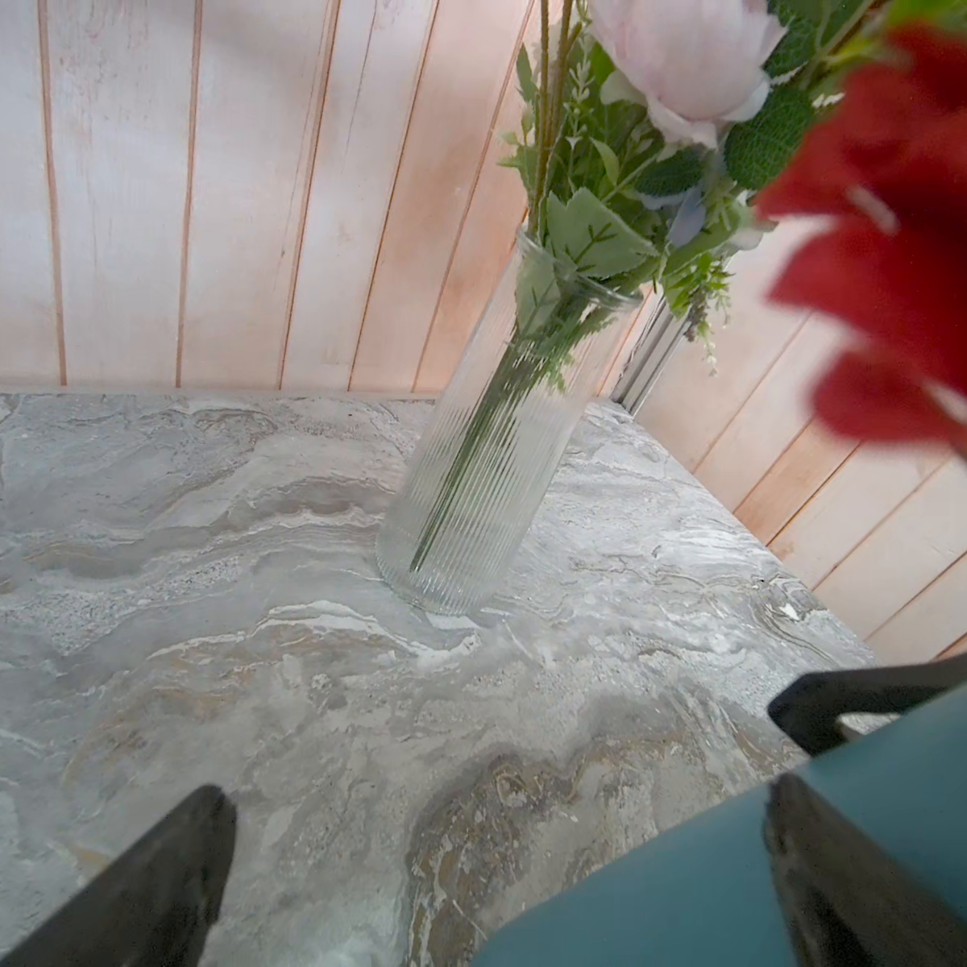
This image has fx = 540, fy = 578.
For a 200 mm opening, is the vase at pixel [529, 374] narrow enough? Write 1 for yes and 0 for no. 1
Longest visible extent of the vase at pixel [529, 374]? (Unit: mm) 201 mm
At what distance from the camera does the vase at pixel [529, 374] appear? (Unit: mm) 273 mm
